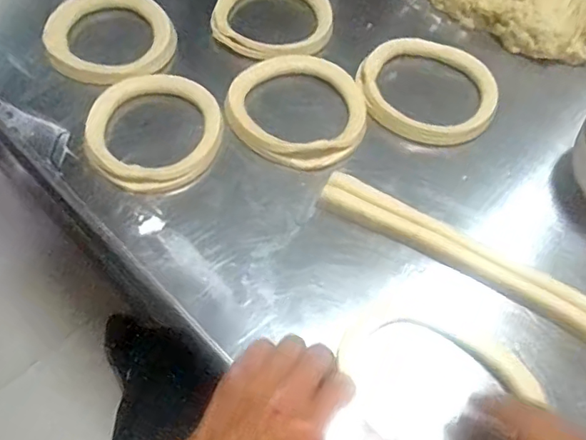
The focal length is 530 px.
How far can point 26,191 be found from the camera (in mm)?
1606

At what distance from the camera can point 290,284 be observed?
17.97 inches

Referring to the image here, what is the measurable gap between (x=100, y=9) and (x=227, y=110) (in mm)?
234

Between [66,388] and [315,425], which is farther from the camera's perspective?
[66,388]

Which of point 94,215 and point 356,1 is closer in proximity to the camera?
point 94,215

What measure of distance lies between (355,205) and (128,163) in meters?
0.217

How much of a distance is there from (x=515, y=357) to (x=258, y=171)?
0.280 meters

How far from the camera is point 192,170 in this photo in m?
0.512

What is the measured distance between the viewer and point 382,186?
505 millimetres

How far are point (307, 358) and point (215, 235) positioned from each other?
168 mm

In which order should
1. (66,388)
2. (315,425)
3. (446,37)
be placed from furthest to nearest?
(66,388) → (446,37) → (315,425)

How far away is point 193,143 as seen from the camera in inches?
20.57

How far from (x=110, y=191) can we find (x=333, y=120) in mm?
238

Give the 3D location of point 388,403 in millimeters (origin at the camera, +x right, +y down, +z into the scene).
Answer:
(73, 140, 406)

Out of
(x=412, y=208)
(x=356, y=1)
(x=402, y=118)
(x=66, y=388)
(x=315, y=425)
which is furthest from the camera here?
(x=66, y=388)

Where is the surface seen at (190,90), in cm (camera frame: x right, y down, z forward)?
(-10.8, -13.7, 56.2)

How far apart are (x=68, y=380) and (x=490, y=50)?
44.88 inches

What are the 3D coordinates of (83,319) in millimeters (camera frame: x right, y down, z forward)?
(-496, 236, 1260)

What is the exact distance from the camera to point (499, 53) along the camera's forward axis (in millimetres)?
633

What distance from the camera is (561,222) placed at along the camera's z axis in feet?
1.754

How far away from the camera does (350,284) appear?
0.463 metres

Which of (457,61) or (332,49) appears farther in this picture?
(332,49)

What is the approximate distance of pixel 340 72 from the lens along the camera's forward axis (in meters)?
0.577
